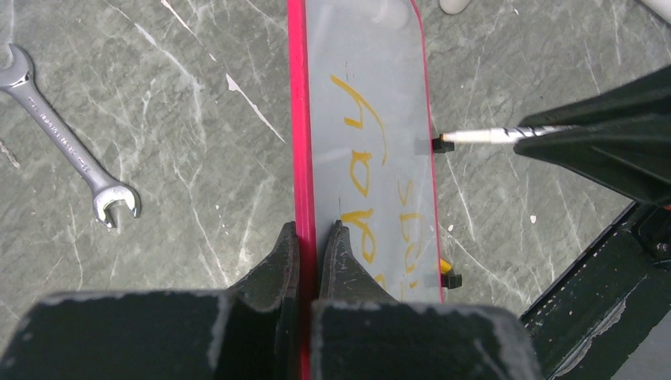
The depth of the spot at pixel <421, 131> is 0.320 m.
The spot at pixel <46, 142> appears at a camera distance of 0.350 m.
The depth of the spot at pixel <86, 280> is 0.343 m.
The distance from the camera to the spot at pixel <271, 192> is 0.373 m.
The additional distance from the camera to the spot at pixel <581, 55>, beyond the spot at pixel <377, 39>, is 0.217 m.
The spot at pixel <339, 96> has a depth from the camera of 0.160 m.
